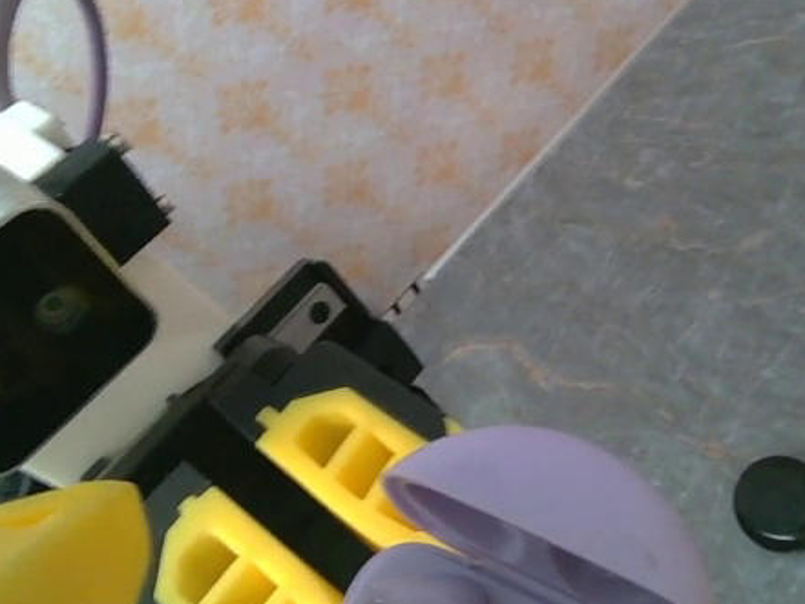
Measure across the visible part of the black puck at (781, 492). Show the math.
Real size ≈ 4.7 cm
Opposite edges: (781, 457), (781, 551)
Apparent size = 551 - 457 = 94 px
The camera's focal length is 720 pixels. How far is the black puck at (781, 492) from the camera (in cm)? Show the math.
Distance = focal length * real size / apparent size = 720 * 4.7 / 94 = 36.0 cm
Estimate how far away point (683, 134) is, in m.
0.575
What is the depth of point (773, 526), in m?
0.365
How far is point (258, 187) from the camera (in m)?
0.678
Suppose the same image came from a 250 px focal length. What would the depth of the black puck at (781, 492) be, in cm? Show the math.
Distance = focal length * real size / apparent size = 250 * 4.7 / 94 = 12.5 cm
